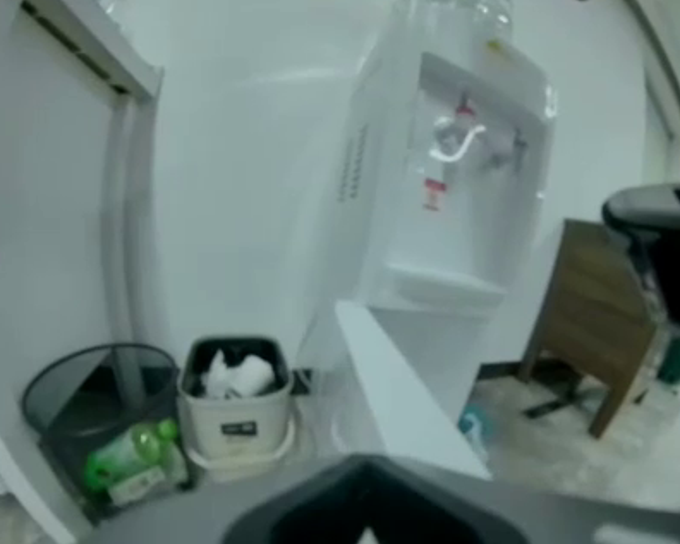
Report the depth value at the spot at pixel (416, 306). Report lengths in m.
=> It's roughly 0.344 m from the lens.
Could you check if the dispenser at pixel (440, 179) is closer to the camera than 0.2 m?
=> Nope.
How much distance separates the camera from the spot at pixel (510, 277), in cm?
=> Around 39.2 cm.
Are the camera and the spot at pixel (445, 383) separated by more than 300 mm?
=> Yep.
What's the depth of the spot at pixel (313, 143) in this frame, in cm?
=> Its depth is about 58.6 cm.
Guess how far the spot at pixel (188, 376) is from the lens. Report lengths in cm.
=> About 42.1 cm from the camera.
